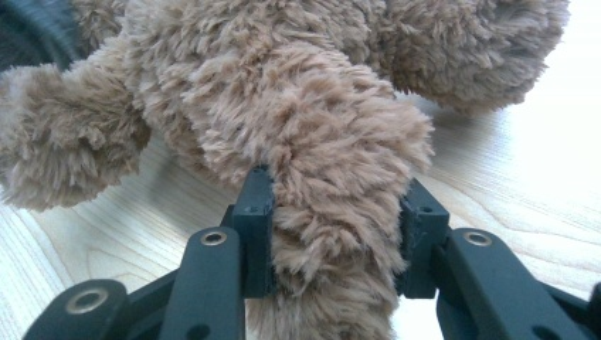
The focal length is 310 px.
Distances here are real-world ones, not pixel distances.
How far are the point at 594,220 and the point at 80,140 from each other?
22.8 cm

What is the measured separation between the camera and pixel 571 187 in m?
0.151

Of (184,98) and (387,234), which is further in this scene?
(184,98)

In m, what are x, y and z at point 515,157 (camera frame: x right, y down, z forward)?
(0.118, -0.006, 0.168)

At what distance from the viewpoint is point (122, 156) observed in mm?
155

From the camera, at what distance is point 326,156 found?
0.079 meters

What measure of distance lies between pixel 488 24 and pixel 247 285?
0.424 ft

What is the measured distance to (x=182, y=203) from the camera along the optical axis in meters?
0.180

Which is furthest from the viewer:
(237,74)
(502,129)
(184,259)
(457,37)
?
(502,129)

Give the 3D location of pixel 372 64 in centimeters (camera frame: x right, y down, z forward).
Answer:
(3.2, -4.7, 13.8)

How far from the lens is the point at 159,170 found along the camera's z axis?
0.665ft

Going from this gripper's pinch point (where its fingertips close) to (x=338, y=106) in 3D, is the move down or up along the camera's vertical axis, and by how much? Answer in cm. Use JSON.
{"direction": "up", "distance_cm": 2.4}

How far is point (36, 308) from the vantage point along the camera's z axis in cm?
14.9

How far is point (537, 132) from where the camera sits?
0.586 ft

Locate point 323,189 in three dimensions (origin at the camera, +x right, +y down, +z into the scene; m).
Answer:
(0.006, 0.005, 0.076)

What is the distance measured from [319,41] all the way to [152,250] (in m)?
0.134

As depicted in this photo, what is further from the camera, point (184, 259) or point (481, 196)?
point (481, 196)

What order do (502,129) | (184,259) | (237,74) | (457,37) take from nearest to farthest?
(184,259) → (237,74) → (457,37) → (502,129)

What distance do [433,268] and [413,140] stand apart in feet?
0.106

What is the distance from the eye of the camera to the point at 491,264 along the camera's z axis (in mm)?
60

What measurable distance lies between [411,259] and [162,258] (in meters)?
0.129

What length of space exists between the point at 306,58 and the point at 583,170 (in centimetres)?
16.1

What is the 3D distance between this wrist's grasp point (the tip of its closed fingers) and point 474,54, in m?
0.085

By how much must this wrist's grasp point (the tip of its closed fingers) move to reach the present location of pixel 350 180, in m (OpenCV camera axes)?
(0.004, -0.004, -0.037)

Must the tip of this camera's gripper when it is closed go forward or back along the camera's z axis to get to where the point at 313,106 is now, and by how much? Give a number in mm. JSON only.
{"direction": "back", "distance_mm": 27}

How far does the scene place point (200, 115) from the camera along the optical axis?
9.8cm

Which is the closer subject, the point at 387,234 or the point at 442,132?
the point at 387,234
